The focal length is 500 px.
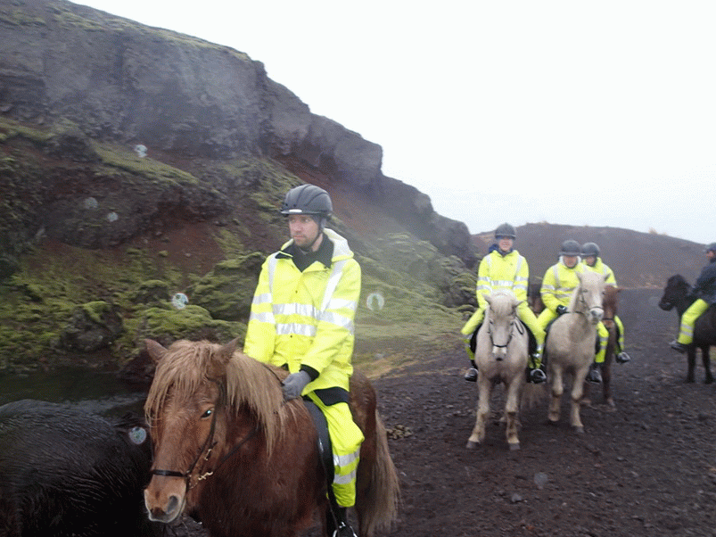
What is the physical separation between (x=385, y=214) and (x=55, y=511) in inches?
1287

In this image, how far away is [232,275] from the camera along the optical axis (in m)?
14.5

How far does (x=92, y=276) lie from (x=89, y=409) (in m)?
13.7

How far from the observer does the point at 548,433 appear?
285 inches

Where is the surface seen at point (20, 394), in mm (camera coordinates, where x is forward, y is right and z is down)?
(8635, -5802, 2174)

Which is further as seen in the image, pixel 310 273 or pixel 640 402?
pixel 640 402

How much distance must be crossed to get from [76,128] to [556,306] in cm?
1765

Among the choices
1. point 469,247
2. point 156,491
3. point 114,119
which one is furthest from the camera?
point 469,247

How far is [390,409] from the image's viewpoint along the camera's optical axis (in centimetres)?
848

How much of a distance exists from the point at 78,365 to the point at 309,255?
891cm

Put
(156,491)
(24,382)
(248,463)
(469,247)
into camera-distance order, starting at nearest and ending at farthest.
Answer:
1. (156,491)
2. (248,463)
3. (24,382)
4. (469,247)

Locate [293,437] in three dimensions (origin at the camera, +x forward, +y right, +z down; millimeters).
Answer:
(3012, -390, 1029)

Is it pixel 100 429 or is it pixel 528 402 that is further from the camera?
pixel 528 402

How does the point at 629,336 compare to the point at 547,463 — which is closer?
the point at 547,463

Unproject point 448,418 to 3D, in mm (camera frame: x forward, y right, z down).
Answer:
(7961, 1453, 2427)

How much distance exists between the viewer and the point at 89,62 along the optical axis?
20.9 meters

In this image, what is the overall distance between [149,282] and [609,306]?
38.6 feet

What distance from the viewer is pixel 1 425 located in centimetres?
281

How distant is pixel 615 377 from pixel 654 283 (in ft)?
133

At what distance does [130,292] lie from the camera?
14.6 metres

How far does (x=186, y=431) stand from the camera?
2251 mm

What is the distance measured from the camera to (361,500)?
161 inches

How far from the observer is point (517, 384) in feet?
22.1
